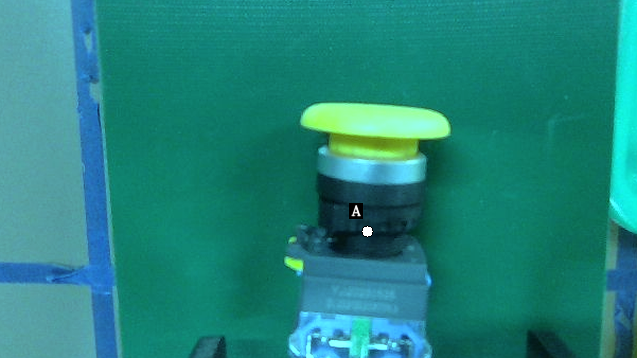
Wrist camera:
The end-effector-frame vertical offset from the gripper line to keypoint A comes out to 0.046 m up.
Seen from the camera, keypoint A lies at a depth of 0.121 m.
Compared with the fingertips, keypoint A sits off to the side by 0.004 m left.
